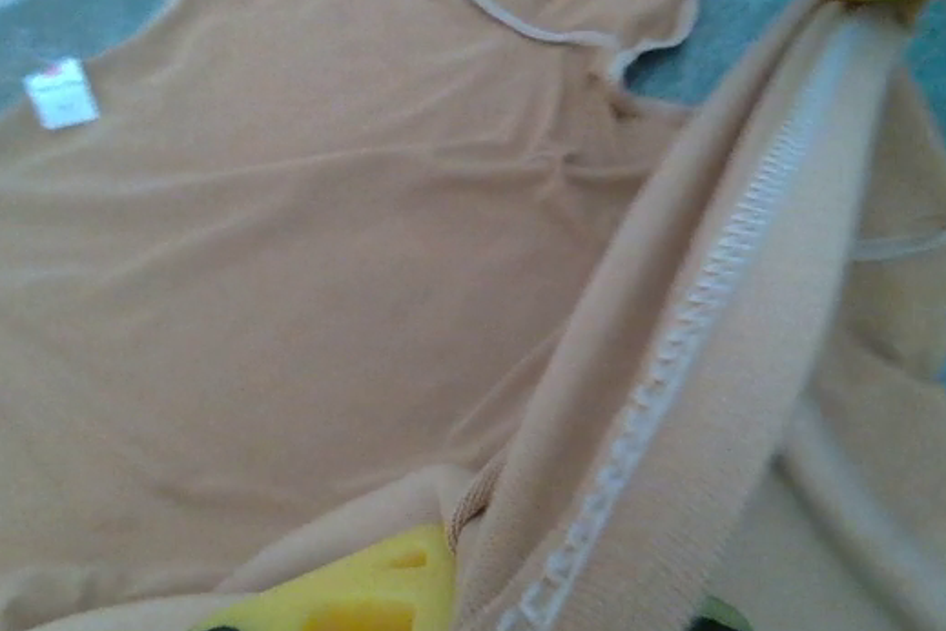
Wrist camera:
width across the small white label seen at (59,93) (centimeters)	3
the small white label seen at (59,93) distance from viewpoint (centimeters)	37
